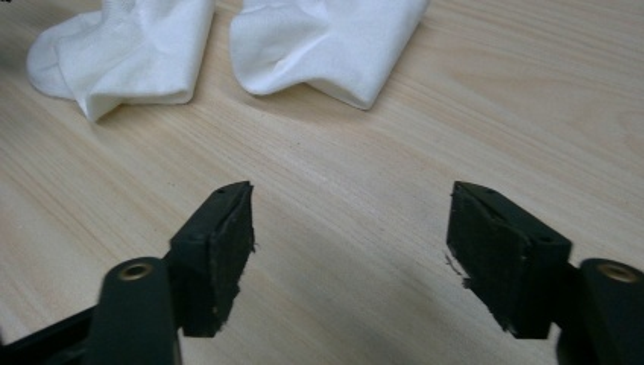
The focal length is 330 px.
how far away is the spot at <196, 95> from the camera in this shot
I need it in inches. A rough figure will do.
It's roughly 7 inches from the lens.
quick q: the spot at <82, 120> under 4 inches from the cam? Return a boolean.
False
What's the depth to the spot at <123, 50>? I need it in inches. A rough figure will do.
It's 7 inches away.
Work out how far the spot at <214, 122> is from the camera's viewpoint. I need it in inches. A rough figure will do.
About 6 inches.
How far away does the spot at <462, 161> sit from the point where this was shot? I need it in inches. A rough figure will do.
6 inches from the camera.
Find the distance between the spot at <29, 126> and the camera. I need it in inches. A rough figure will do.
That's 7 inches.
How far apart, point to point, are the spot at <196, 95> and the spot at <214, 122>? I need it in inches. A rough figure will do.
That's roughly 1 inch.
